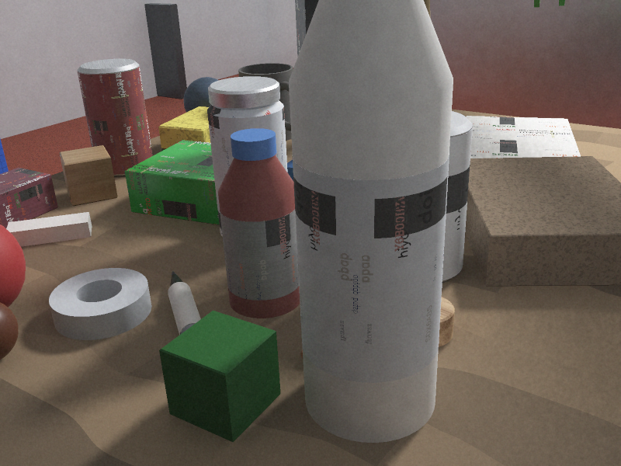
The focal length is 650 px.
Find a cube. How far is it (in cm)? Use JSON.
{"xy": [221, 373], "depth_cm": 33.4}
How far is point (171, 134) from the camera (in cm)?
79.5
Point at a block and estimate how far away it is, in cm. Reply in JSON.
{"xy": [51, 229], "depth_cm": 58.6}
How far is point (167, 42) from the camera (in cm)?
366.5
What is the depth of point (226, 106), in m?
0.51
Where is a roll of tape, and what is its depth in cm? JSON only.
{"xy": [104, 313], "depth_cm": 44.2}
